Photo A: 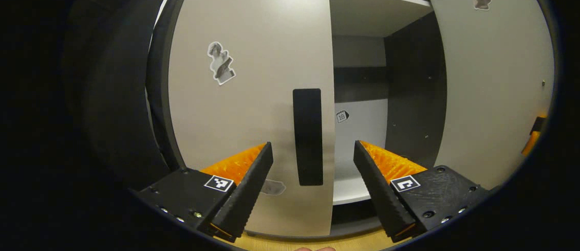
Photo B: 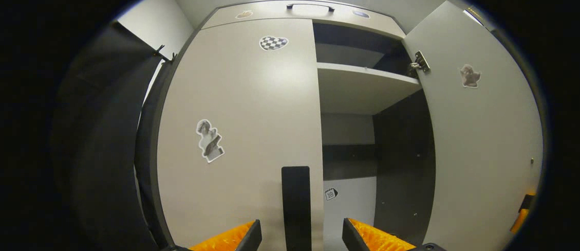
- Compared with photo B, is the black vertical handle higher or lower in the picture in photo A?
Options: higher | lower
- higher
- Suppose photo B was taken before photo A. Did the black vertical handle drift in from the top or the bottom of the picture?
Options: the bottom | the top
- the bottom
